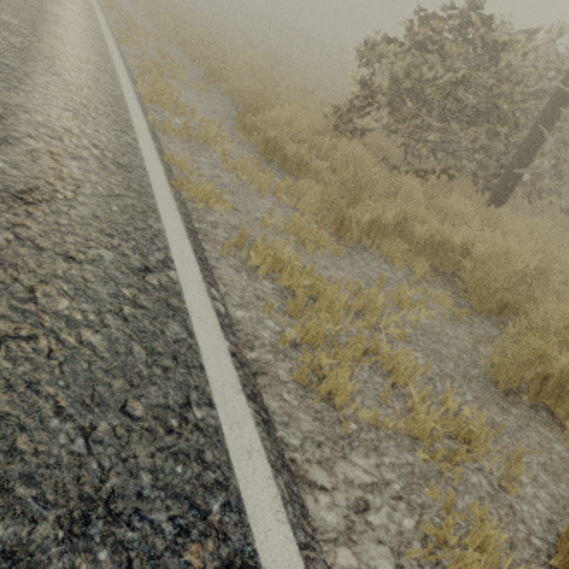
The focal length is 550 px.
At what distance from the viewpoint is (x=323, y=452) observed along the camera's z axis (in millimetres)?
2604

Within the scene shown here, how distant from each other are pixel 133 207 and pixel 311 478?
213cm

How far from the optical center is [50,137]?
4.06 m

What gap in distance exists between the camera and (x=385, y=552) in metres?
2.27

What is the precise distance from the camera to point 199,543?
179 centimetres

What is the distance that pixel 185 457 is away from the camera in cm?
205

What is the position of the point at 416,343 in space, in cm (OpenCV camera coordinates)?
(93, 39, 403)

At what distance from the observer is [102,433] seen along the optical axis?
1.96 metres

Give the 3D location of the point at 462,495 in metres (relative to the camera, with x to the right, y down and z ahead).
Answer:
(0.84, 0.97, 2.81)

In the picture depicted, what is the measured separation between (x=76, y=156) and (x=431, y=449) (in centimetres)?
307

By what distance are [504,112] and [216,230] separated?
6.19 metres

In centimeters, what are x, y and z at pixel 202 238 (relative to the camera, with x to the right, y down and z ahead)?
(-60, -35, 397)

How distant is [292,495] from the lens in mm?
2206

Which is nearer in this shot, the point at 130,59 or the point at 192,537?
the point at 192,537

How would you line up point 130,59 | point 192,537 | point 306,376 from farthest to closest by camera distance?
point 130,59, point 306,376, point 192,537

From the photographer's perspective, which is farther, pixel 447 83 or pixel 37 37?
pixel 447 83

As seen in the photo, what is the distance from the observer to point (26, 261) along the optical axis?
2.58 meters

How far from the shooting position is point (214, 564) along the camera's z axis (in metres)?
1.76

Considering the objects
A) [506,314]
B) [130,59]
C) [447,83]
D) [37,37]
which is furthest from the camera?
[130,59]

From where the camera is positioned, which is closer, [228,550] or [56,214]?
[228,550]

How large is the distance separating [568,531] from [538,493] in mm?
477

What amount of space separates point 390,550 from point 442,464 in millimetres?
709

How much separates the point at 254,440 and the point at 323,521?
389 mm
